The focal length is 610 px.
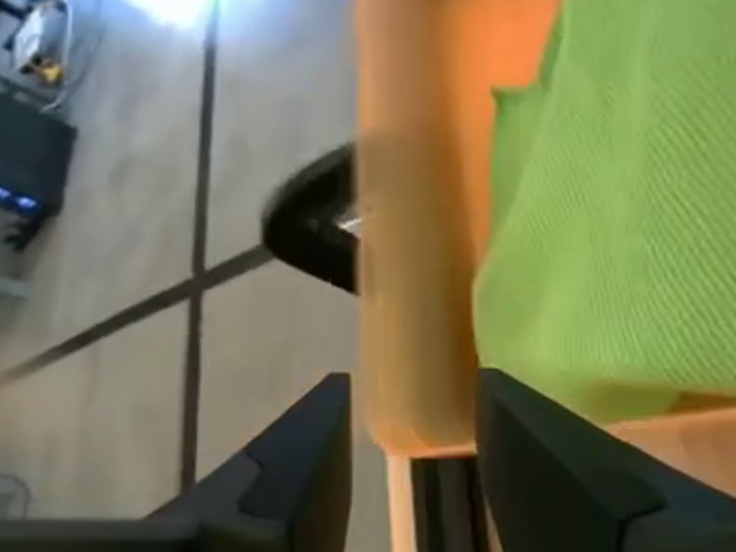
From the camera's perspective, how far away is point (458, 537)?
21.7cm

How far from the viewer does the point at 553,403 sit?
0.090m

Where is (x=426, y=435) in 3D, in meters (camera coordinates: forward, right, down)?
(0.187, 0.018, 0.049)

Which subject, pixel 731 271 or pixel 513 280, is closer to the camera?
pixel 731 271

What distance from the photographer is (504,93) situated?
26.7cm

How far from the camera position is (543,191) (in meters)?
0.201

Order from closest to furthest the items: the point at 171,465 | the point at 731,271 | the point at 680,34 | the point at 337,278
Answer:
the point at 731,271
the point at 680,34
the point at 337,278
the point at 171,465

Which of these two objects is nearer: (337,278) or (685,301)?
(685,301)

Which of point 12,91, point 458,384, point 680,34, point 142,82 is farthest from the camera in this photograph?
point 12,91

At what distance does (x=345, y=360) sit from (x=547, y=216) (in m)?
1.269

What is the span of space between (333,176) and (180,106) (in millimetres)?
2360

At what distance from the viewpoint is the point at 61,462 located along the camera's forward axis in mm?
2189

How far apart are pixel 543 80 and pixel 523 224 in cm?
7.9

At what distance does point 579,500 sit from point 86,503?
2289 mm

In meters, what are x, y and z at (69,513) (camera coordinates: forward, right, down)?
(2.051, -1.033, 0.819)

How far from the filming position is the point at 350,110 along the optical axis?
1.722 meters

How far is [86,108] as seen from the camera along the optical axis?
10.167 feet

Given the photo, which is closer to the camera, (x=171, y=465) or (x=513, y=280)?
(x=513, y=280)

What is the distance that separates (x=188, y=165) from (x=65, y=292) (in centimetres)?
88.3

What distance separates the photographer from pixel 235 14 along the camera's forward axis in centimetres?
236.7

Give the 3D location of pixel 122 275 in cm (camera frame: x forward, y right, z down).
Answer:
(231.0, -94.1, -0.3)

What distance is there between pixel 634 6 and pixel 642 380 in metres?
0.111

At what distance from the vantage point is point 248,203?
1.909m
